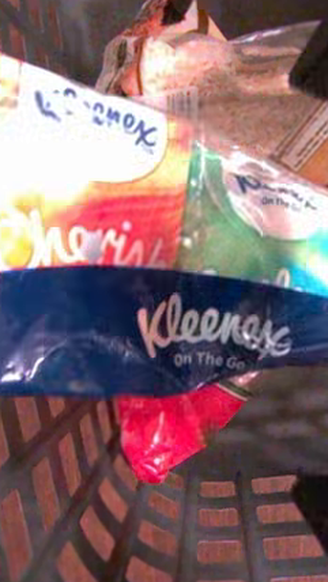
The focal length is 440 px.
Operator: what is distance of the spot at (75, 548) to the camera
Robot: Approx. 7.0 inches
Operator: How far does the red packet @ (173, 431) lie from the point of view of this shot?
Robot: Approx. 8.7 inches
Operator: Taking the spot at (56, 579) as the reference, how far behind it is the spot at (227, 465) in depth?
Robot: Approx. 4.0 inches
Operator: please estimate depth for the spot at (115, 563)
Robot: Approx. 7.4 inches
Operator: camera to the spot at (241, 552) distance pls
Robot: Approx. 8.2 inches
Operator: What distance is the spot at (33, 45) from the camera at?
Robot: Approx. 8.0 inches
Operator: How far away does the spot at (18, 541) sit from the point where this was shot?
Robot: Approx. 5.9 inches
